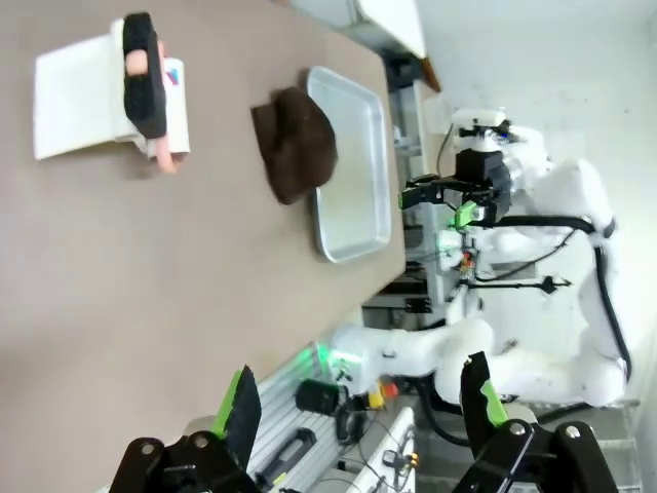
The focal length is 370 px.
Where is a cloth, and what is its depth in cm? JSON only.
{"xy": [296, 144], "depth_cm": 52.8}
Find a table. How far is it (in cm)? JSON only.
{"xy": [92, 267], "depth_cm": 31.2}
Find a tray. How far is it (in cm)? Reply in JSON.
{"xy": [354, 176], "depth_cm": 76.8}
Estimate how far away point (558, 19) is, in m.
2.424
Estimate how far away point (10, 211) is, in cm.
23.7
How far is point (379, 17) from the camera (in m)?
0.951
